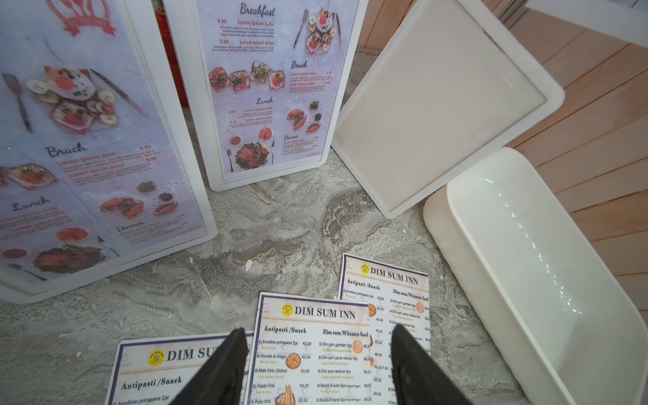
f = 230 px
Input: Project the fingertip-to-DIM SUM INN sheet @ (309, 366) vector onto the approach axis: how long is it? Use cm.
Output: 8.7cm
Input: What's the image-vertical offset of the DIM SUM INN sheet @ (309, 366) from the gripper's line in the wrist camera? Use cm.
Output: down by 17.1cm
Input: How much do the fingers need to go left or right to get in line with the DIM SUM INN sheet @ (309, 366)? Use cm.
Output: left by 1.0cm
